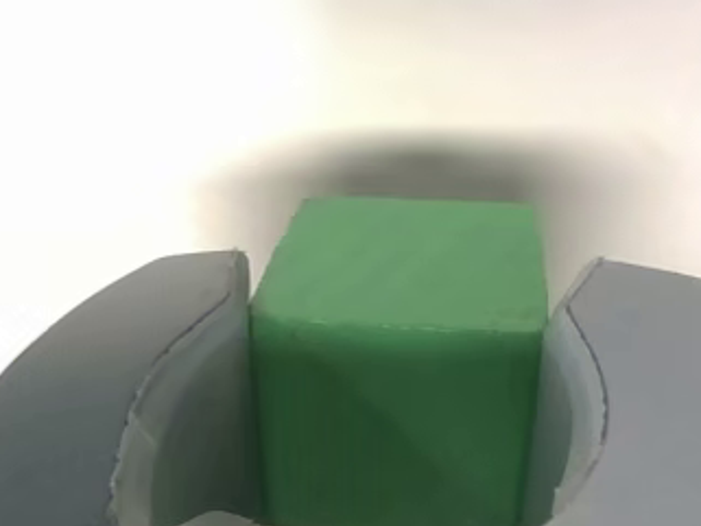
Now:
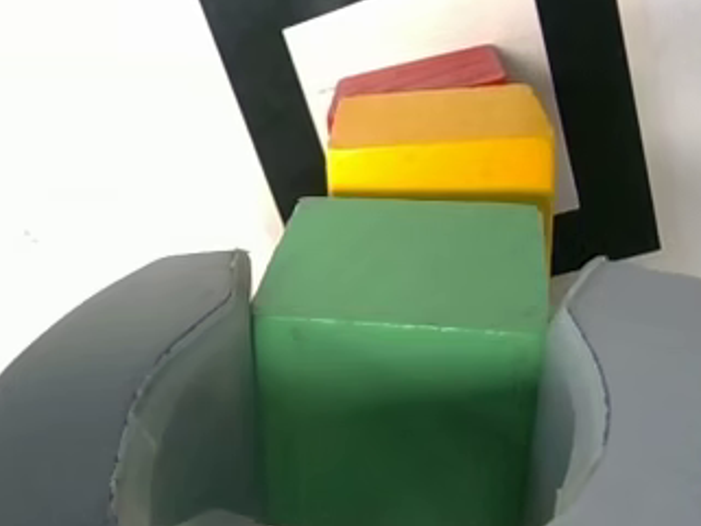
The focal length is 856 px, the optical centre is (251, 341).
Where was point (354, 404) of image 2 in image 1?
moved
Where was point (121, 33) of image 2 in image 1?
out of view
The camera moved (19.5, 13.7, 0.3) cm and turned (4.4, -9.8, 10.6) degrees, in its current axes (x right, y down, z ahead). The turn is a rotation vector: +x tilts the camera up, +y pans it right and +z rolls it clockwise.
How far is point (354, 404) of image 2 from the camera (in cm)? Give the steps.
Match in image 1: it moved, so can't triangulate
Estimated depth ≈ 11.2 cm
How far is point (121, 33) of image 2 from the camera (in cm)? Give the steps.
Match in image 1: out of view, so can't triangulate
Estimated depth ≈ 22.9 cm
